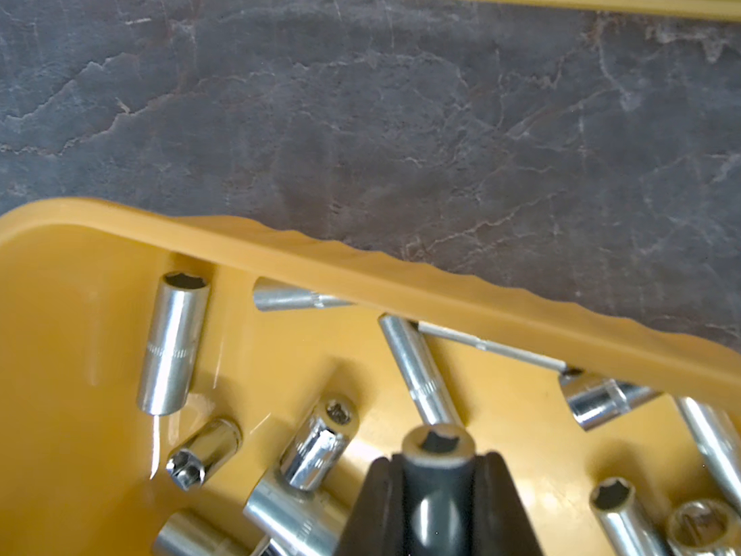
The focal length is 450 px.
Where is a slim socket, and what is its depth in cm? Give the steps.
Position in the image: (185, 290)
Endpoints: (159, 415), (186, 274)
Apparent size = √((186 − 159)² + (415 − 274)²) = 144 px
Physical size ≈ 5.0 cm
Depth = focal length × physical size ÷ apparent size = 450 × 5.0 ÷ 144 = 15.6 cm
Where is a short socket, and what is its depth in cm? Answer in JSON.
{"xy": [198, 456], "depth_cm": 15.9}
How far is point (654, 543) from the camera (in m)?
0.132
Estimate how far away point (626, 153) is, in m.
0.137
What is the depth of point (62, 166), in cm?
18.6
